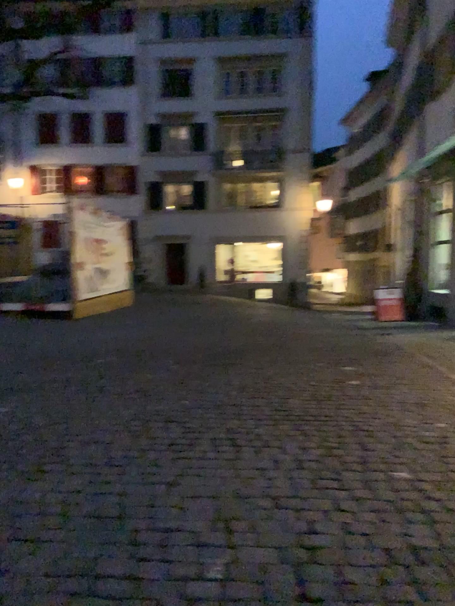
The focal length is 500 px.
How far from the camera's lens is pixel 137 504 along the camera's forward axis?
2688 millimetres

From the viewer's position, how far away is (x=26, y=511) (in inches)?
102

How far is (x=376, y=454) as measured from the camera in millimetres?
3438

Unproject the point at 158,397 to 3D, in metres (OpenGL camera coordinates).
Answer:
(-0.64, -0.96, -4.77)

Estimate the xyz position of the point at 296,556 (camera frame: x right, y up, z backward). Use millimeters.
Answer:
(310, -1158, -2238)

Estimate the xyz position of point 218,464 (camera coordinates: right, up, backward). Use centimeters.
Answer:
(-6, -109, -325)

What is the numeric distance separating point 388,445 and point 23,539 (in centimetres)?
247

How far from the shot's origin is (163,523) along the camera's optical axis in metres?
2.51

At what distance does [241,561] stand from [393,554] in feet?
2.26

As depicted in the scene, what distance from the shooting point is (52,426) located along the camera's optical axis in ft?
12.7

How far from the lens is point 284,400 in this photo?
15.7ft

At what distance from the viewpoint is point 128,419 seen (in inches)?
162

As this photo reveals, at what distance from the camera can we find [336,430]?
391 centimetres

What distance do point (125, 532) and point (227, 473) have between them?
853 mm

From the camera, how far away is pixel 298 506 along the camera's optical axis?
2691mm
